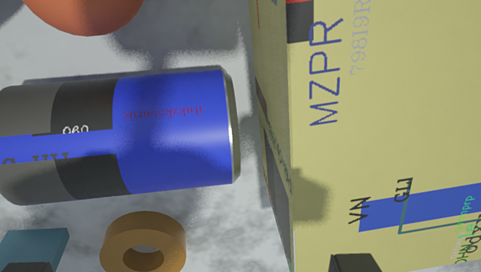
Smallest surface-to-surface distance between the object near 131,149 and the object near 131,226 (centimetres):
6
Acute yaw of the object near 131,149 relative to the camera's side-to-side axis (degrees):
2
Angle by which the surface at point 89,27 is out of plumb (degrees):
41
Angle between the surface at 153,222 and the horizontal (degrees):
90
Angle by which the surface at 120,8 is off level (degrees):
50
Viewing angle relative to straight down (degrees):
32
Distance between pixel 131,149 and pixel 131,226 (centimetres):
11
